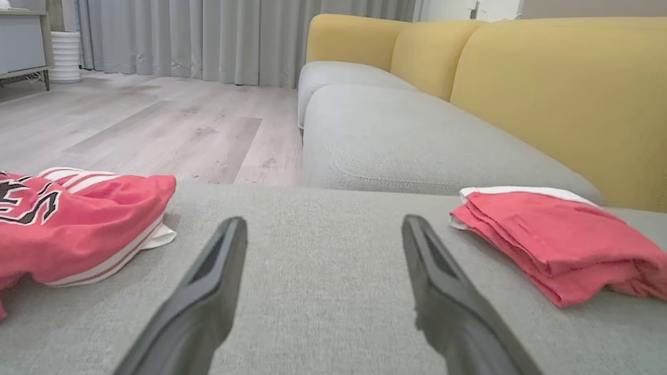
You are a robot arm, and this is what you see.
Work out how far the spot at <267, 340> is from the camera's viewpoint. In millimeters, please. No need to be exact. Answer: That's 249mm.
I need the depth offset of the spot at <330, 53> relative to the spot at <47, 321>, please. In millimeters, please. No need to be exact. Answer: It's 2588mm farther away.
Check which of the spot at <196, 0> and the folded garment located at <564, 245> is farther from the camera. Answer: I think the spot at <196, 0>.
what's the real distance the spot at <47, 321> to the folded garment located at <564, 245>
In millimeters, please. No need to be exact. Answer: About 382mm, straight-line.
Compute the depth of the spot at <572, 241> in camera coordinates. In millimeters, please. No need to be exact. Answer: The spot at <572, 241> sits about 322mm away.
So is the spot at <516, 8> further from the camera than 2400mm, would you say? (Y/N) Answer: N
